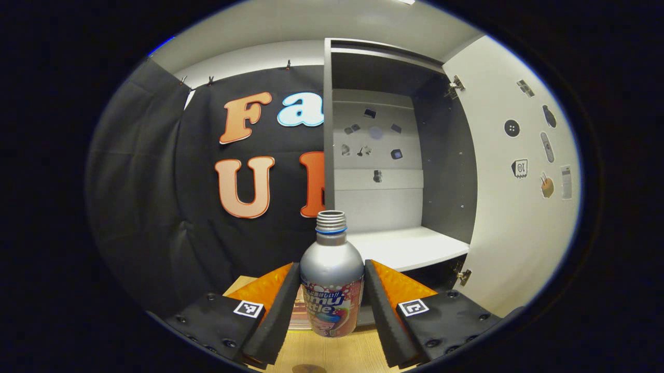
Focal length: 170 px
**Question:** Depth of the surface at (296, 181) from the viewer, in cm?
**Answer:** 72.1

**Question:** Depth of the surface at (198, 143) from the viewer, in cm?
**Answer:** 69.0

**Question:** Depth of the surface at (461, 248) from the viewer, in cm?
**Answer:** 27.7

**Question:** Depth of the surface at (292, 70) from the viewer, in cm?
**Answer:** 74.6

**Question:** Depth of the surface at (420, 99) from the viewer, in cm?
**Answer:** 49.3

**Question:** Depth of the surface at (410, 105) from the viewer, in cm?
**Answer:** 55.9

